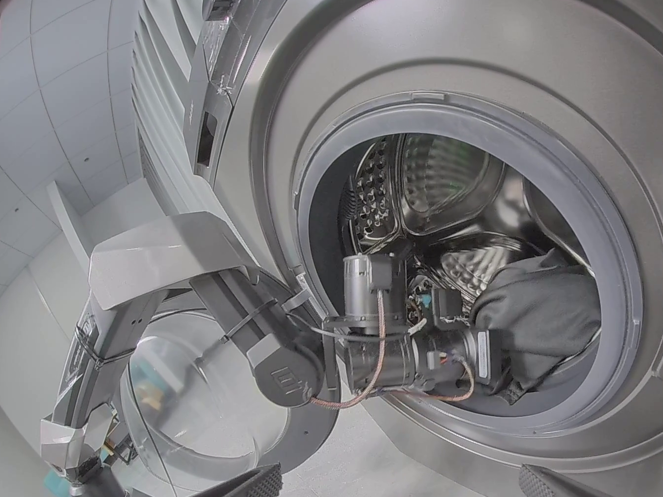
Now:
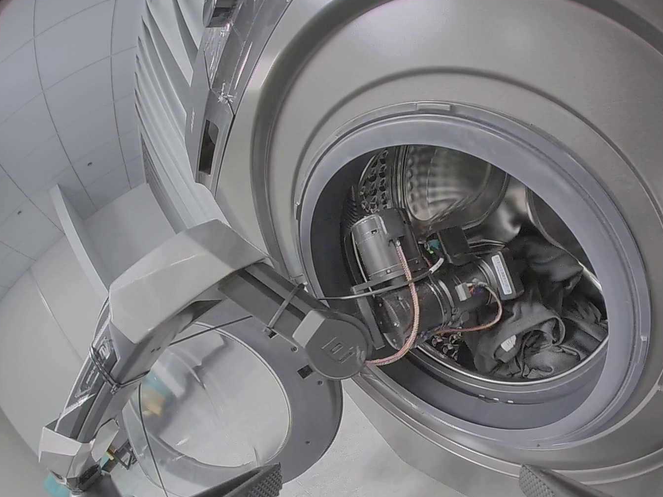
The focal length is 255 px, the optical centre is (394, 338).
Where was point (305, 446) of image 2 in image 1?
[304, 436]
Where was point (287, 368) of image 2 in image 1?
hidden
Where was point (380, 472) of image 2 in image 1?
[378, 463]
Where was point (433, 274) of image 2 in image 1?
moved
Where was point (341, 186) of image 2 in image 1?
[339, 175]
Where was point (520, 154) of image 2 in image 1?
[513, 142]
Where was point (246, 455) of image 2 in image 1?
[246, 446]
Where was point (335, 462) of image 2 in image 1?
[334, 453]
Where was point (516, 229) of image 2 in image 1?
[513, 219]
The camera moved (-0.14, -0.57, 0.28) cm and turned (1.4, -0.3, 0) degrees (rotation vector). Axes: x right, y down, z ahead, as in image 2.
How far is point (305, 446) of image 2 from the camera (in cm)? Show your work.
Match in image 1: (304, 436)
Lens distortion: too large to triangulate
Depth by eye ≈ 40.7 cm
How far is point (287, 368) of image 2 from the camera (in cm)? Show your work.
Match in image 1: hidden, so can't triangulate
Depth by eye ≈ 34.5 cm
